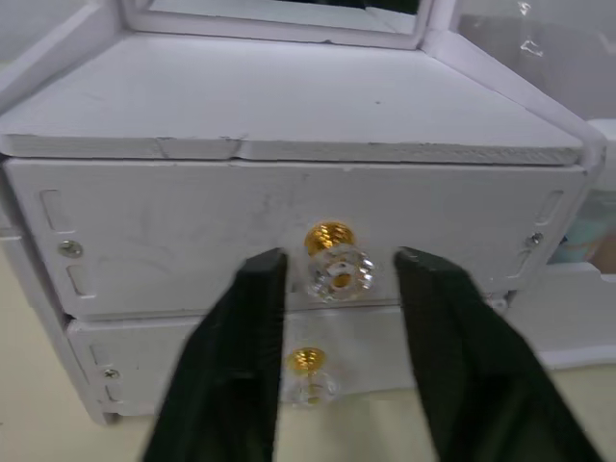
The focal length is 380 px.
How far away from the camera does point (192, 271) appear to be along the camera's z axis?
10.8cm

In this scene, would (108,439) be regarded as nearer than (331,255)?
No

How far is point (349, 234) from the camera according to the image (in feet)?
0.344

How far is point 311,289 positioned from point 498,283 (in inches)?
2.64

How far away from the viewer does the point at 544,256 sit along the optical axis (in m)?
0.127

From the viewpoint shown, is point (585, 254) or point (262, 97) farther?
point (585, 254)

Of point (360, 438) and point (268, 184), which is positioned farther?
point (360, 438)

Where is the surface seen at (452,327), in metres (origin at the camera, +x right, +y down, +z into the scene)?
(0.025, 0.017, 0.066)

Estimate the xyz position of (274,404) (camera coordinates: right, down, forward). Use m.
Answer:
(-0.007, 0.033, 0.070)

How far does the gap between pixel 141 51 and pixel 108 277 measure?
9.3 centimetres

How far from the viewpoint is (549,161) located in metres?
0.108

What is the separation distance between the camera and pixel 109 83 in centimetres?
11.1

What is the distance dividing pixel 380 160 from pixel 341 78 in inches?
2.34

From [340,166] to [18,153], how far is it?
72 millimetres

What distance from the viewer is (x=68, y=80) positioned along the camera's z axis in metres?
0.111

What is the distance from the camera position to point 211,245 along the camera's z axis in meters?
0.103

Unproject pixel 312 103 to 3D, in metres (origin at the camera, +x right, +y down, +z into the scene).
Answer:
(0.001, -0.037, 0.111)

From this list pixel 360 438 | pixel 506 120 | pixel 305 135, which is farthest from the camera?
pixel 360 438

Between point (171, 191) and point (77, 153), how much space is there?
0.021 metres

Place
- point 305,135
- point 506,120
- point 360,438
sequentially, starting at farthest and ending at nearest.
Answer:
point 360,438
point 506,120
point 305,135

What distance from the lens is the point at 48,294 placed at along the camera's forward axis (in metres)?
0.106

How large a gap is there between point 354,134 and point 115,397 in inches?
5.05

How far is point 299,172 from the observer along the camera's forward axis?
94 mm
